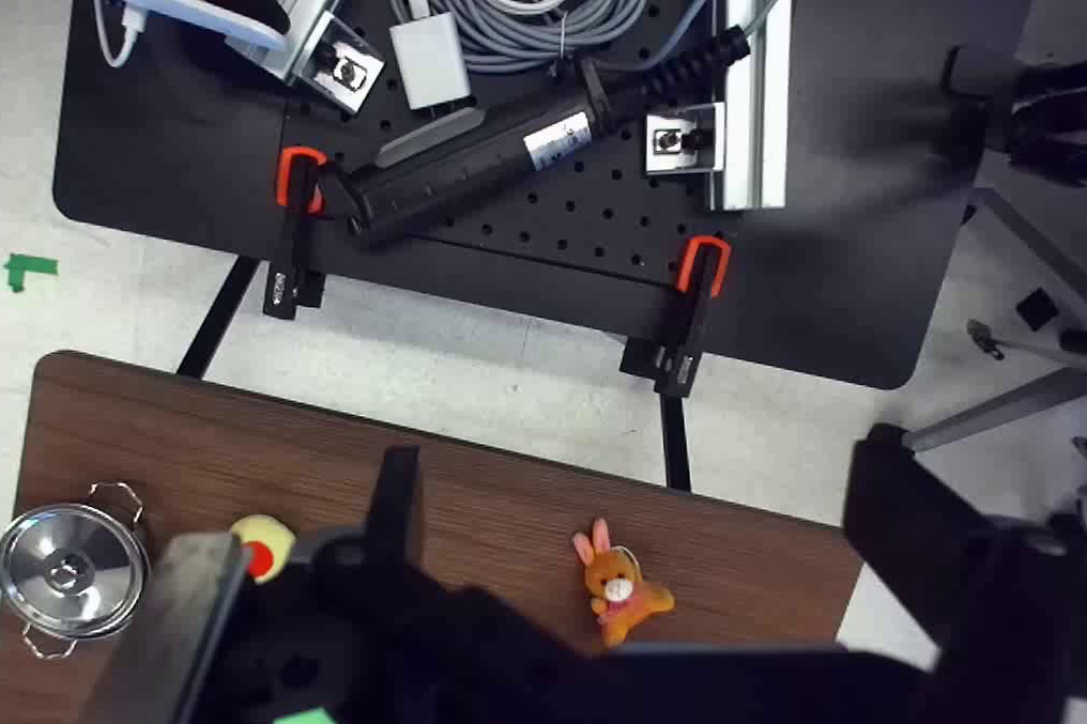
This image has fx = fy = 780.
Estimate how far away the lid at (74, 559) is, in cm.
55.5
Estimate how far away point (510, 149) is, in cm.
49.1
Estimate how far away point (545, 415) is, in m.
1.259
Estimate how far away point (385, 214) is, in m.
0.497
